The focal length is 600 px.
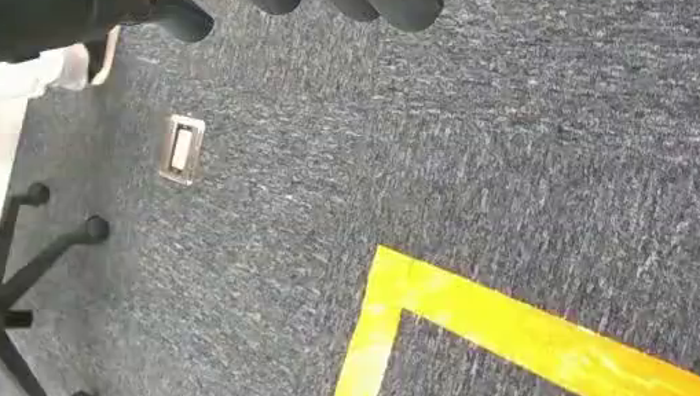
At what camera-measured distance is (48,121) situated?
140.0 centimetres

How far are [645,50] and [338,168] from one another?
36.3 cm

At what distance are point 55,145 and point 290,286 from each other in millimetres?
858

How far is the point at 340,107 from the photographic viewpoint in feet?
2.57

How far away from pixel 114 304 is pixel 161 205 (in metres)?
0.23

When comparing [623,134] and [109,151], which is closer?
[623,134]

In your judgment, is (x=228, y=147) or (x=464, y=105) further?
(x=228, y=147)

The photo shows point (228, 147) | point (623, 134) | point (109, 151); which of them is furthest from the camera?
point (109, 151)

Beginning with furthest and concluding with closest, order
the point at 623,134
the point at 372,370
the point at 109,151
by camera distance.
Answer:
the point at 109,151
the point at 372,370
the point at 623,134

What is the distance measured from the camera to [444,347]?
0.65 m

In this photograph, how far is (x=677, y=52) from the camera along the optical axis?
0.54m

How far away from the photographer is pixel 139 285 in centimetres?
106.0

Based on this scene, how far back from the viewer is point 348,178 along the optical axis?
0.76 m

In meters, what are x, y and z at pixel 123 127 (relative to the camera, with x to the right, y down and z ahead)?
(-0.458, -0.143, 1.158)

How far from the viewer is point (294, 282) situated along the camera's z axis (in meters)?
0.81

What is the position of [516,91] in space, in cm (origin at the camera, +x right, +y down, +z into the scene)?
(16.7, -10.9, 63.0)

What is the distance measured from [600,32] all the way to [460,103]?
0.498 feet

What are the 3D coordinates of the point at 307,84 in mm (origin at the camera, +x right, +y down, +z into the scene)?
(-61, -159, 830)

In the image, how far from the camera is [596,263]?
0.56 metres

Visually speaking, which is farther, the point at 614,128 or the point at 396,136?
the point at 396,136

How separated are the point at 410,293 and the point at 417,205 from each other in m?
0.10

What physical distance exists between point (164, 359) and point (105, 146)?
47.9 centimetres

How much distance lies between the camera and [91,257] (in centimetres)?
118.5
